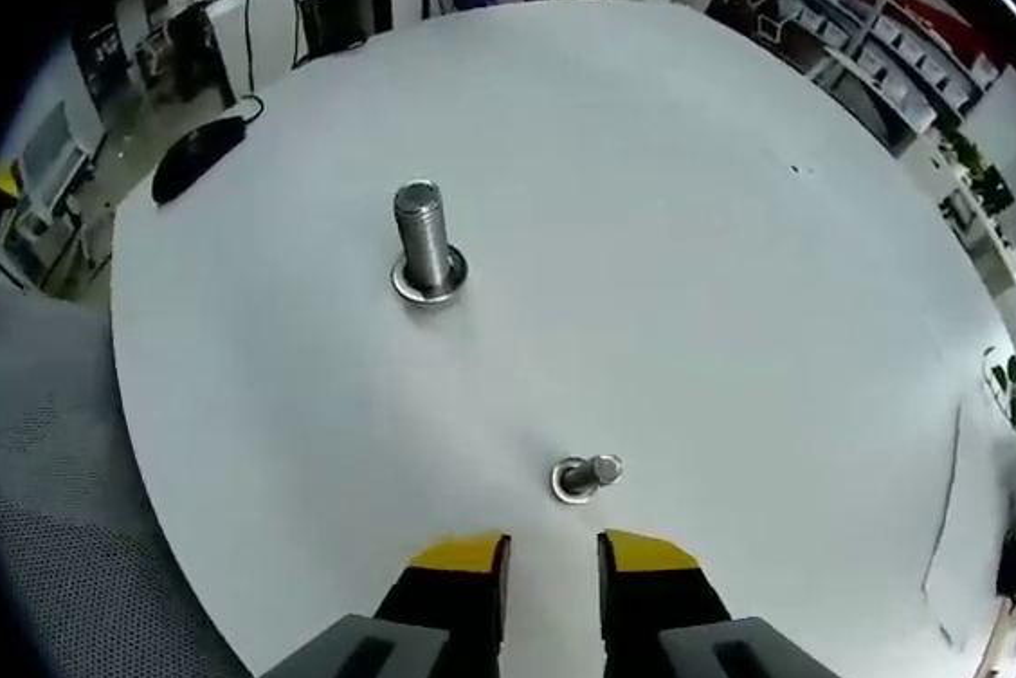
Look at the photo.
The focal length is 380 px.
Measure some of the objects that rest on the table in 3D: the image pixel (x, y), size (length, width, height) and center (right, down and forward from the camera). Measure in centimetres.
1. silver metal bolt: [429, 269]; [3.7, 2.3, 6.7]; [-3.8, -3.7, 16.6] cm

